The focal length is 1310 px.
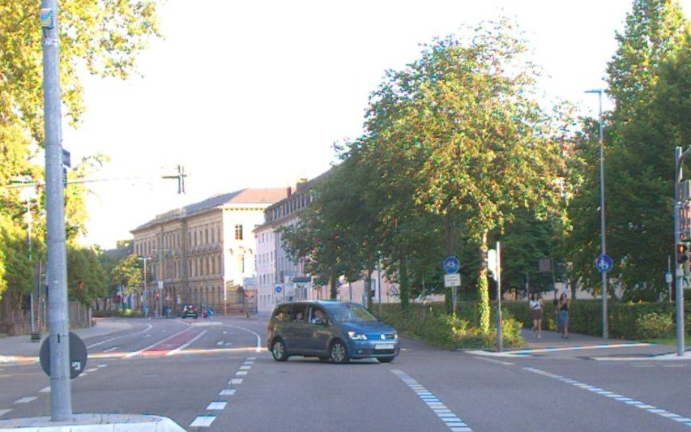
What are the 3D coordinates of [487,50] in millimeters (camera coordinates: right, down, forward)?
(4662, -5159, 43279)

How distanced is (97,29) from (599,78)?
25.9m

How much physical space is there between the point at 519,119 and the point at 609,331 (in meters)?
8.56

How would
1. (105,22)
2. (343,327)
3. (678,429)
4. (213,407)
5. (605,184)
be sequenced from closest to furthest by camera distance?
(678,429) < (213,407) < (343,327) < (105,22) < (605,184)

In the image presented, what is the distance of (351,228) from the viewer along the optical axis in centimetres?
7164

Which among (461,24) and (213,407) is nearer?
(213,407)

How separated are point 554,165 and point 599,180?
34.8ft

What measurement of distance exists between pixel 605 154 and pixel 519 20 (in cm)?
1293

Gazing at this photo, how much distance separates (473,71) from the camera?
144 feet

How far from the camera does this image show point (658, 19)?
56.1 m

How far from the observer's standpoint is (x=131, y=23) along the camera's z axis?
41275 millimetres

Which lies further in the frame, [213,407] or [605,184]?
[605,184]

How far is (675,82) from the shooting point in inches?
1874

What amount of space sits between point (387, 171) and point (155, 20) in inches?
349

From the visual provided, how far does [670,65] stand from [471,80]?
29.0ft

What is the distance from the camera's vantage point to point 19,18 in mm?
40291

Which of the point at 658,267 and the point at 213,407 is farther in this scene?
the point at 658,267

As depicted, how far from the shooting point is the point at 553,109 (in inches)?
1656

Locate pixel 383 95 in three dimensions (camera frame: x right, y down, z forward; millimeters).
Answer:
(1481, -4410, 50615)

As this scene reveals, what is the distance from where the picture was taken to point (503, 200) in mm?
43282

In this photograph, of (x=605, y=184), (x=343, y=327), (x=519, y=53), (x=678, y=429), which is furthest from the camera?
(x=605, y=184)

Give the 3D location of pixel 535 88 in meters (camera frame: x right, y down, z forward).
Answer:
(6.29, -4.00, 43.45)

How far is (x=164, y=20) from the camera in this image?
4257 centimetres
